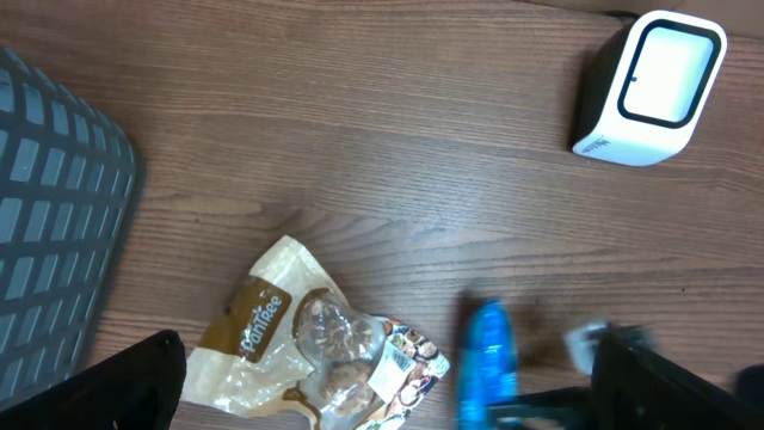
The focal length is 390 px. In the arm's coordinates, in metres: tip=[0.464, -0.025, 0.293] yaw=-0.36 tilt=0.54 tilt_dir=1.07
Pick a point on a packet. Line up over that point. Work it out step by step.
Packet: pixel (293, 352)
Where the gripper would land: (358, 272)
Error right in the picture: about -0.057 m
Error up in the picture: about -0.070 m
Picture right, in the arm's axes = (cos(yaw), sin(yaw)) = (cos(-0.36), sin(-0.36)) = (0.936, -0.352)
Picture up, in the arm's axes = (-sin(yaw), cos(yaw)) = (0.352, 0.936)
Move = error right * picture right + error up * picture up = -0.057 * (0.936, -0.352) + (-0.070) * (0.352, 0.936) = (-0.078, -0.045) m
Goal = tip + move = (0.464, -0.025) + (-0.078, -0.045) = (0.386, -0.070) m
Length of the move = sqrt((-0.078)^2 + (-0.045)^2) = 0.090 m
Lined up before the move (within 0.02 m)? 0.090 >= 0.02, so no
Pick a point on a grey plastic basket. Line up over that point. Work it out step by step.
Grey plastic basket: pixel (73, 177)
Where the gripper would land: (358, 272)
Error right in the picture: about -0.208 m
Error up in the picture: about 0.072 m
Picture right, in the arm's axes = (cos(yaw), sin(yaw)) = (cos(-0.36), sin(-0.36)) = (0.936, -0.352)
Picture up, in the arm's axes = (-sin(yaw), cos(yaw)) = (0.352, 0.936)
Move = error right * picture right + error up * picture up = -0.208 * (0.936, -0.352) + 0.072 * (0.352, 0.936) = (-0.169, 0.141) m
Goal = tip + move = (0.464, -0.025) + (-0.169, 0.141) = (0.295, 0.116) m
Length of the move = sqrt((-0.169)^2 + 0.141^2) = 0.220 m
Lined up before the move (within 0.02 m)? 0.220 >= 0.02, so no
